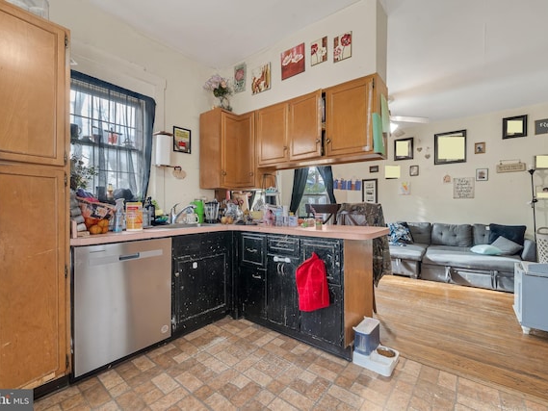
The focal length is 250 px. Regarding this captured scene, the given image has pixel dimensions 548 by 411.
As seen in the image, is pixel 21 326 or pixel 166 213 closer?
pixel 21 326

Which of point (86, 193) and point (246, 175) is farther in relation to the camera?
point (246, 175)

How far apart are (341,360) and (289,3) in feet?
9.87

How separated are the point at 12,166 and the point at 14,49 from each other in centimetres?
64

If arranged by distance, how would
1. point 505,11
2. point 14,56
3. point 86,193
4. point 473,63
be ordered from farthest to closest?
point 473,63 → point 505,11 → point 86,193 → point 14,56

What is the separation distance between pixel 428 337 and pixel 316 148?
6.56 ft

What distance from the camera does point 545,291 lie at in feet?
6.97

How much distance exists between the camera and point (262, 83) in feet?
9.77

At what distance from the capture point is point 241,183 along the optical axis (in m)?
3.09

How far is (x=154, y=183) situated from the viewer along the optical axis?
2699 millimetres

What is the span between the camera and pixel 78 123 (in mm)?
2147

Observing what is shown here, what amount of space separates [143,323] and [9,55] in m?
1.83

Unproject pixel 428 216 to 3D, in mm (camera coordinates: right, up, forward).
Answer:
(3081, -212, 5000)

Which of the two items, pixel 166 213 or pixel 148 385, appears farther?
pixel 166 213

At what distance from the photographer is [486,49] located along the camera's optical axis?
2745 millimetres

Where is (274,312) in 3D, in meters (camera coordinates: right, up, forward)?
(0.00, -0.95, 2.21)

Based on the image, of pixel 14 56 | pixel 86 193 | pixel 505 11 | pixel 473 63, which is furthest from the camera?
pixel 473 63

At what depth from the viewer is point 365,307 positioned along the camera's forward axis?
2.15m

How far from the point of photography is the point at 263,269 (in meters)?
2.28

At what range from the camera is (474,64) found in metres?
3.01

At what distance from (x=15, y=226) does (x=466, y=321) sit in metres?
3.74

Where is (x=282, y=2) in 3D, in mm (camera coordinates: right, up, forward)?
(76, 1807, 2222)

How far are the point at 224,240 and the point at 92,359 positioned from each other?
127 centimetres
